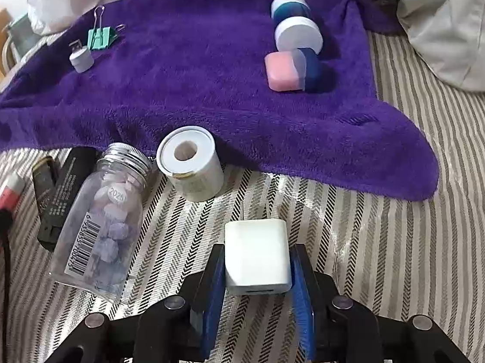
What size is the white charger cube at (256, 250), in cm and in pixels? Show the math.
Actual span ≈ 3.0 cm
Edges: (255, 220), (259, 293)
Apparent span = sqrt((259 - 255)^2 + (293 - 220)^2) = 73 px
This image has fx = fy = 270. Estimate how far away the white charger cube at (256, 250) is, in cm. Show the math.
Distance from the camera = focal length * actual span / apparent span = 270 * 3.0 / 73 = 11.1 cm
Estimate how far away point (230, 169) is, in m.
0.151
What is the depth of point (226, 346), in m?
0.104
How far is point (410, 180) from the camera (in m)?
0.128
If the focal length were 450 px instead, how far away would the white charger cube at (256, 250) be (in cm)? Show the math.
Distance from the camera = focal length * actual span / apparent span = 450 * 3.0 / 73 = 18.5 cm
